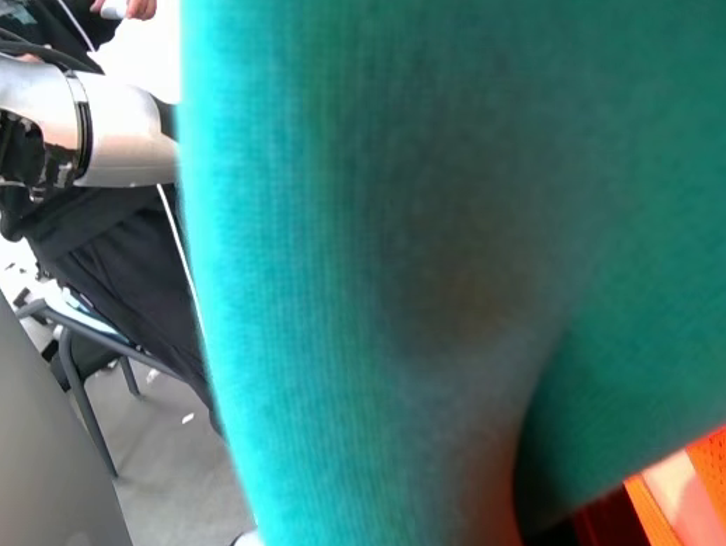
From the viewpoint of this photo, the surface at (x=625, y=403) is six centimetres away.
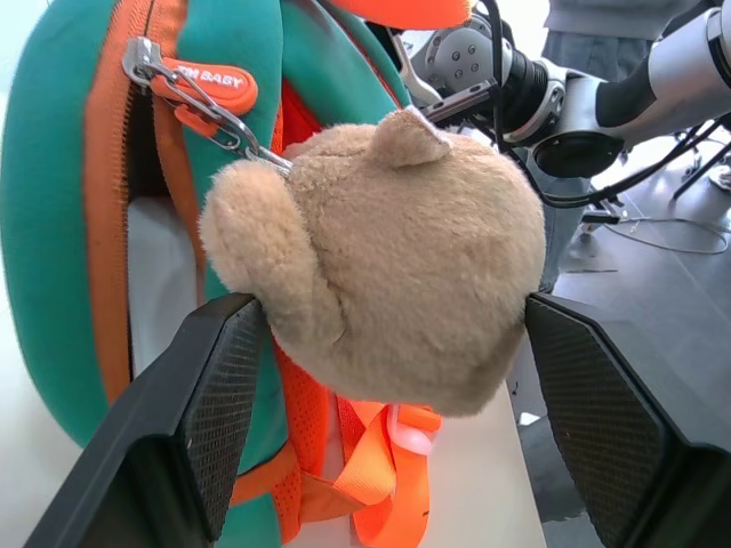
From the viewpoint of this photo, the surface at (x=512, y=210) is ten centimetres away.
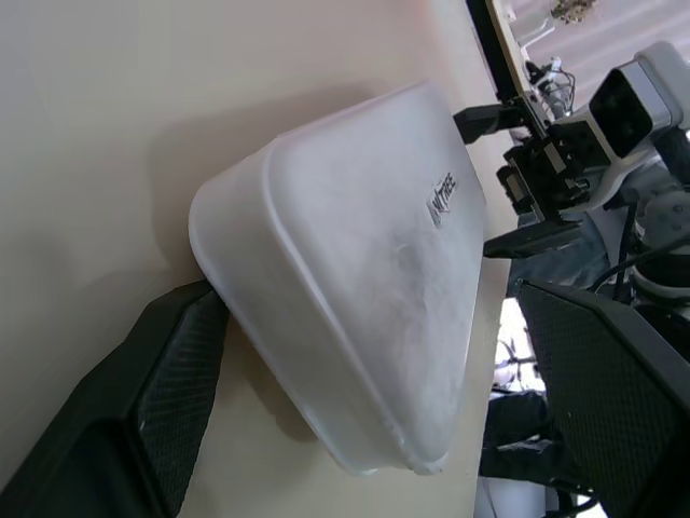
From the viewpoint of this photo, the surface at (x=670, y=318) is thirty-two centimetres away.
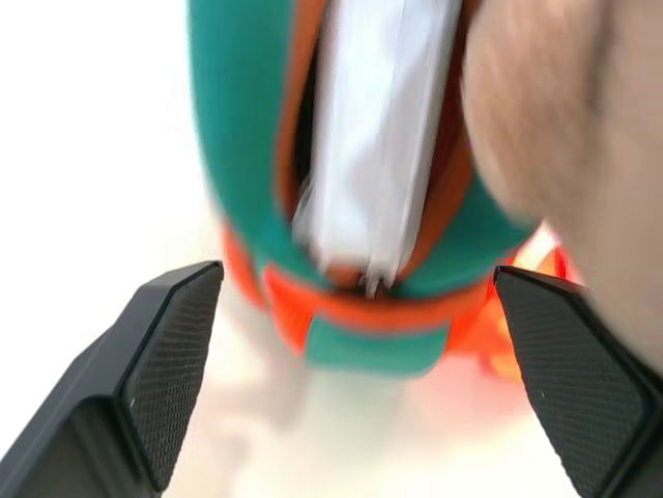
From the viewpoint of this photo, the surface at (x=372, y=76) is seven centimetres away.
